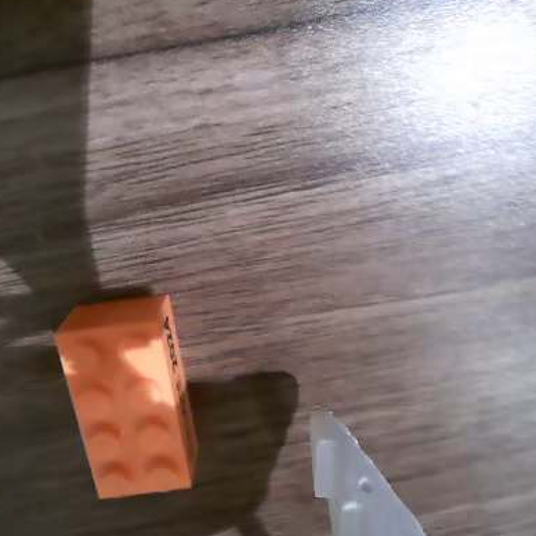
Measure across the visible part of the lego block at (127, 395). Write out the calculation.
True size ≈ 3.6 cm
Edge pixels: (110, 303), (145, 492)
Size in the image = √((145 − 110)² + (492 − 303)²) = 192 px
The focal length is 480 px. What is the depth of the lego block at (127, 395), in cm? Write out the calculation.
Depth = focal length × true size / size in the image = 480 × 3.6 / 192 = 9.0 cm
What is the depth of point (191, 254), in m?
0.09
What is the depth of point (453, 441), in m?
0.10
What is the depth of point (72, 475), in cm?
10.5
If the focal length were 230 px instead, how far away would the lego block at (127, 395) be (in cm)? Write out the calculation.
Depth = focal length × true size / size in the image = 230 × 3.6 / 192 = 4.3 cm
